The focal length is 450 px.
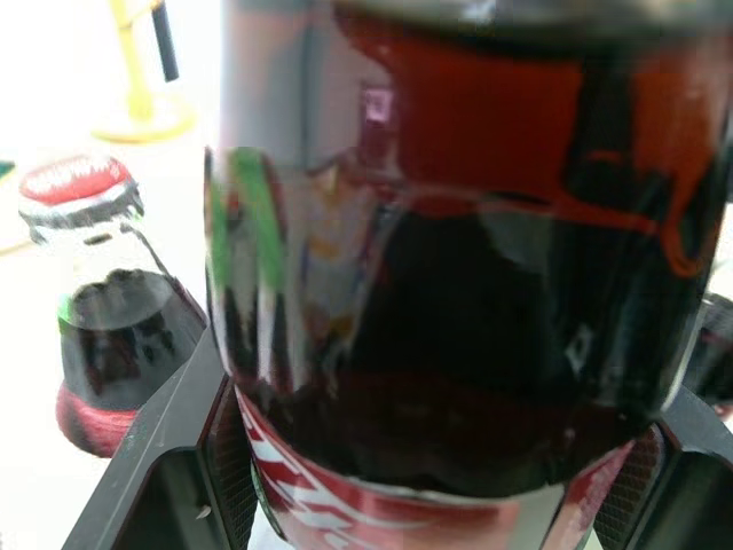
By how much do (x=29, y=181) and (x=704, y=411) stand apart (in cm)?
15.1

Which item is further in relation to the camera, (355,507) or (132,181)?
(132,181)

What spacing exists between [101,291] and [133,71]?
0.47 m

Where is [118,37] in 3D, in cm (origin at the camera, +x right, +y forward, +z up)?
(-25.7, 46.8, 25.0)

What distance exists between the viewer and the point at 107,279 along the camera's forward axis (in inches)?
5.08

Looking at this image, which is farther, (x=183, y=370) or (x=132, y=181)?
(x=132, y=181)

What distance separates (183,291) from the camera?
0.507ft

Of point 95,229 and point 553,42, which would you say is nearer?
point 553,42

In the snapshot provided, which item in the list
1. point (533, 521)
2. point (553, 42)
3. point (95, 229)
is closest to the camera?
point (553, 42)

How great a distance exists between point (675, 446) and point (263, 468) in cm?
5.5

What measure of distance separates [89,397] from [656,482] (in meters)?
0.16

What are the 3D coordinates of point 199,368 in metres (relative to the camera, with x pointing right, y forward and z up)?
(-0.025, 0.070, -0.015)

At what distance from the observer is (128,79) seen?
50.2cm

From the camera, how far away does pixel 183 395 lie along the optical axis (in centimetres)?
6.5

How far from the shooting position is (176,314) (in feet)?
0.49

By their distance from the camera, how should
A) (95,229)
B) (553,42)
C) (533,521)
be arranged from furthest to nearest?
(95,229) → (533,521) → (553,42)

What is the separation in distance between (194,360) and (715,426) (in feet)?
0.25

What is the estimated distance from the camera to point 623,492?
6.4cm

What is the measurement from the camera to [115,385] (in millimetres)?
146

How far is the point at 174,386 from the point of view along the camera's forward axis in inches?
2.64

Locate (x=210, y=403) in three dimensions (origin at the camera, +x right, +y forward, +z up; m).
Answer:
(-0.022, 0.063, -0.018)

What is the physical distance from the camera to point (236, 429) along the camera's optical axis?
65mm
